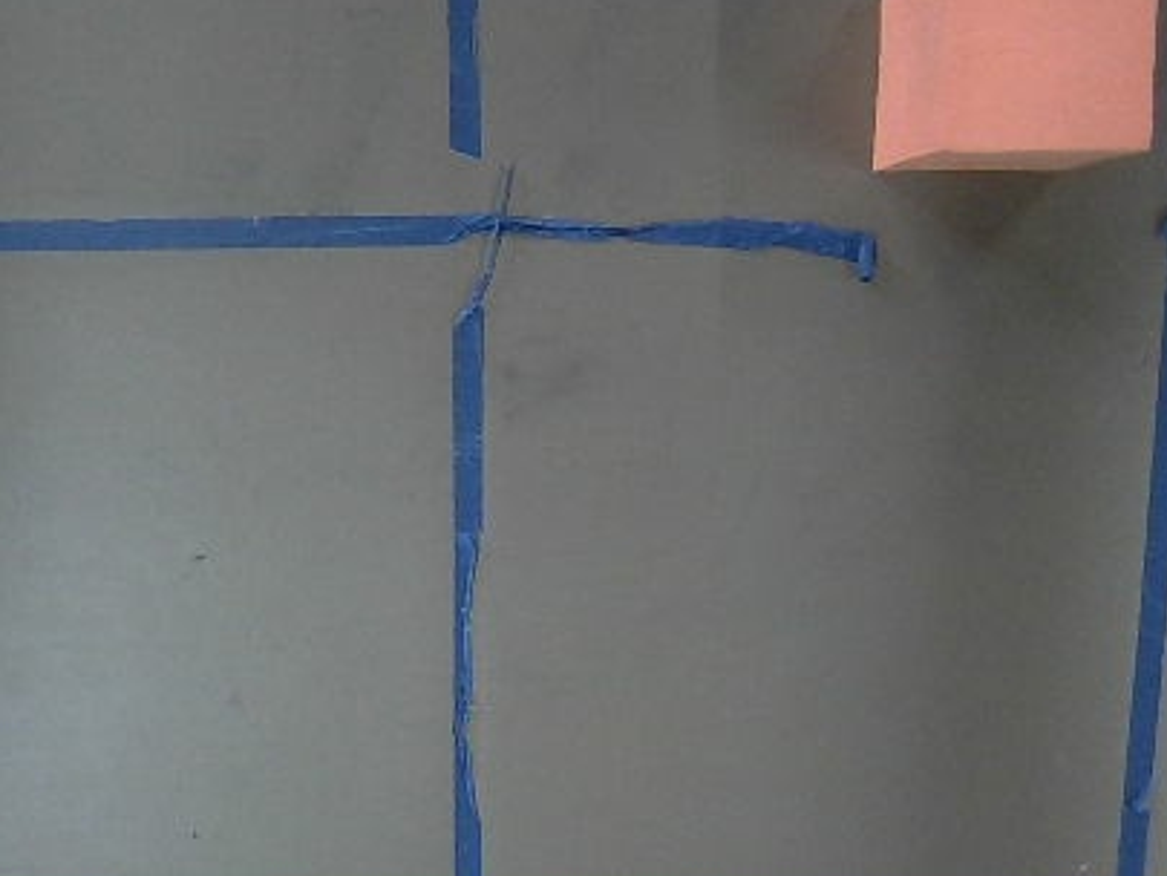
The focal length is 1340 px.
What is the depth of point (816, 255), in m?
0.44
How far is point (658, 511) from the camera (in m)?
0.46
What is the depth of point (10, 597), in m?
0.46
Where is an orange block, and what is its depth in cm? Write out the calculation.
Location: (1018, 44)
Edge pixels: (877, 50), (1156, 50)
Span in the image = 1156 - 877 = 279 px
Actual span: about 8.2 cm
Depth = focal length * actual span / span in the image = 1340 * 8.2 / 279 = 39.4 cm
